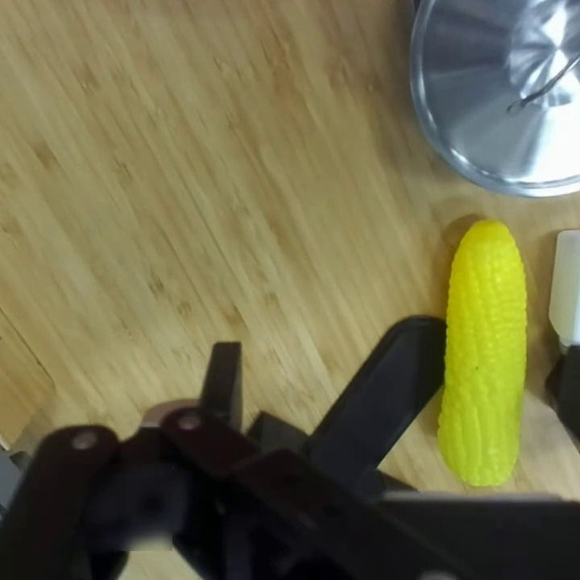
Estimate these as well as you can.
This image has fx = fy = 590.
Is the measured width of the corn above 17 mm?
yes

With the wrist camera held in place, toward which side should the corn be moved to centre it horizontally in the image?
left

